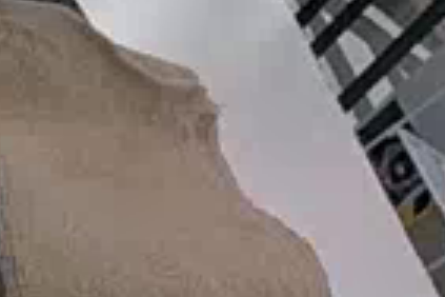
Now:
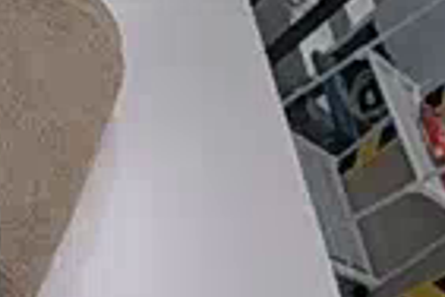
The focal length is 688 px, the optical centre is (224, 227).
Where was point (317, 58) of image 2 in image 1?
hidden
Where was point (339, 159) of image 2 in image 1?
hidden
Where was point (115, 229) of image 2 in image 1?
out of view
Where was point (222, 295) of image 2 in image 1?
out of view
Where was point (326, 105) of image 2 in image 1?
hidden
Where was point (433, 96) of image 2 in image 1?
out of view
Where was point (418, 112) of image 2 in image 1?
out of view
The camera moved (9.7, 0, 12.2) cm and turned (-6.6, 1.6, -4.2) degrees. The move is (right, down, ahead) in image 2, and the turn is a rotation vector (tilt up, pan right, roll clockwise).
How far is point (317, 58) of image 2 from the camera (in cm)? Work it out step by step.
Same point in image 1: hidden, so can't triangulate
Depth by eye ≈ 279.1 cm
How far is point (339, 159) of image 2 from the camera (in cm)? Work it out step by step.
Same point in image 1: hidden, so can't triangulate
Depth by eye ≈ 253.4 cm
